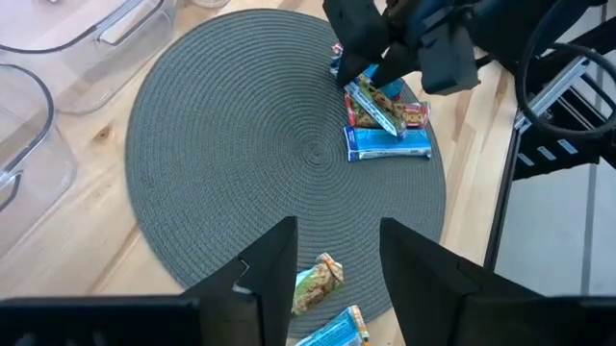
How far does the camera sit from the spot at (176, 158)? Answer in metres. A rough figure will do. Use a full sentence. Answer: The z-distance from the camera to the spot at (176, 158) is 0.29 metres.
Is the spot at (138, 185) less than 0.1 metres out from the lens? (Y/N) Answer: N
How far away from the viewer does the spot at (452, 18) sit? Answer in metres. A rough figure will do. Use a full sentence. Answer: In camera coordinates, the spot at (452, 18) has a depth of 0.26 metres.
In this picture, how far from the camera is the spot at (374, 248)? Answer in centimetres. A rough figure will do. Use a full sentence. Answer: In this image, the depth of the spot at (374, 248) is roughly 35 centimetres.
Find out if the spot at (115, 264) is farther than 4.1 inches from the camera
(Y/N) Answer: Y
